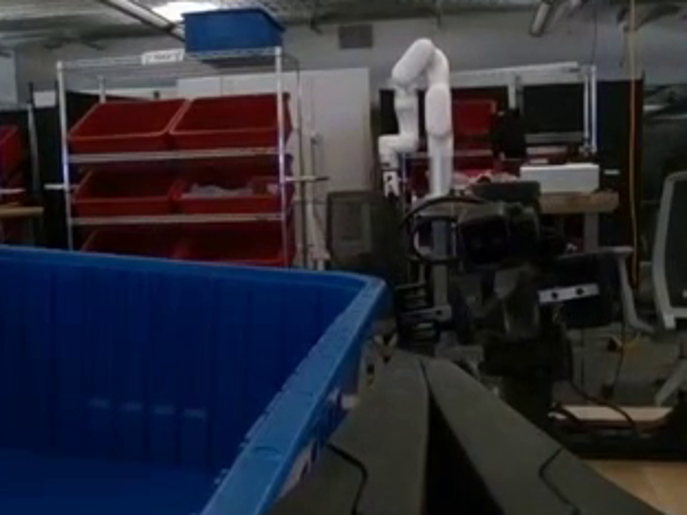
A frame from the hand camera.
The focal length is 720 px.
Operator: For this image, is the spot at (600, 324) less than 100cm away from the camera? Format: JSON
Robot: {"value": true}
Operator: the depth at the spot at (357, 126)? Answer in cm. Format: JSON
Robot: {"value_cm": 493.5}
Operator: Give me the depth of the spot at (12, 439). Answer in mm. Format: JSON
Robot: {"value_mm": 691}
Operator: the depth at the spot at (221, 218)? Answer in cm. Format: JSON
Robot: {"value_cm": 361.6}
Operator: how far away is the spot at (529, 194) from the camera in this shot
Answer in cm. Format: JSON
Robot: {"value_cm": 69.6}
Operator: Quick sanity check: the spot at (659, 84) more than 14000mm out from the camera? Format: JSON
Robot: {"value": false}
